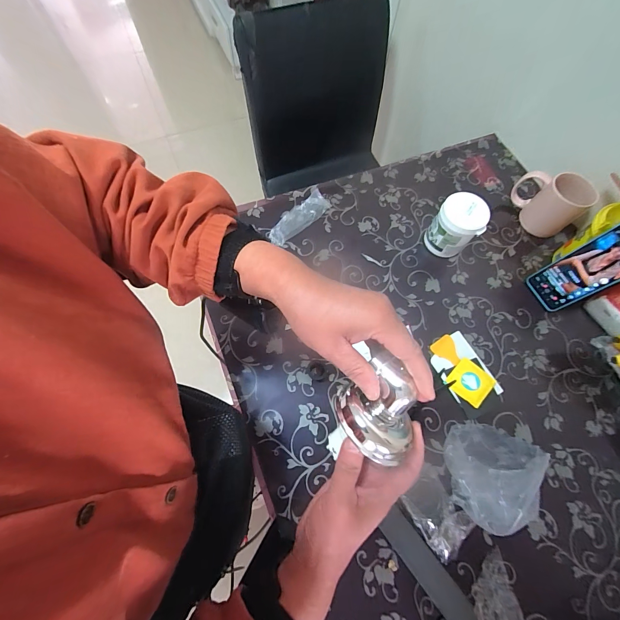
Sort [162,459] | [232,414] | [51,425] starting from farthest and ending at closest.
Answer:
[232,414], [162,459], [51,425]

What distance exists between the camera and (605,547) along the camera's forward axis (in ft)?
1.507

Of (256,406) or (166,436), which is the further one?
(256,406)

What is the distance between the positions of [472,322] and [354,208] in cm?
33.5

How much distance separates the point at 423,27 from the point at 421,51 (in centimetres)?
6.1

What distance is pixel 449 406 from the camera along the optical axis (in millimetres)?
525

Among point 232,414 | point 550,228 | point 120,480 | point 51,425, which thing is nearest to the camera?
point 51,425

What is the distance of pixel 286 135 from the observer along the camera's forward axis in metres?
1.029

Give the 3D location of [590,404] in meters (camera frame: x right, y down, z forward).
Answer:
(0.494, 0.167, 0.542)

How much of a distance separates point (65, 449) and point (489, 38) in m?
1.420

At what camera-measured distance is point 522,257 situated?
2.134 ft

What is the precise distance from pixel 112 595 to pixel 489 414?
1.783 feet

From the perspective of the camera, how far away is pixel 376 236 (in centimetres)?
64.9

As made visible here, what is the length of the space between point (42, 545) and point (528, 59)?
1.489 m

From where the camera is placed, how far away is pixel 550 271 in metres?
0.589

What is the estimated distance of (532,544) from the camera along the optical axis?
46.1cm

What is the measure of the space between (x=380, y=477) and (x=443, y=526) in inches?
10.71

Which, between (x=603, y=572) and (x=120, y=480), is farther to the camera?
(x=603, y=572)

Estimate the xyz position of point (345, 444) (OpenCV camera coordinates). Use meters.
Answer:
(0.029, 0.112, 0.256)

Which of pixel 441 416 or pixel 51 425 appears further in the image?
pixel 441 416

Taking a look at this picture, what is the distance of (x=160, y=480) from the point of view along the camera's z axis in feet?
0.831

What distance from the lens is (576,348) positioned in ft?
1.917

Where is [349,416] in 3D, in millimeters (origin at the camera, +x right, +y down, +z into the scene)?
(33, 90, 260)
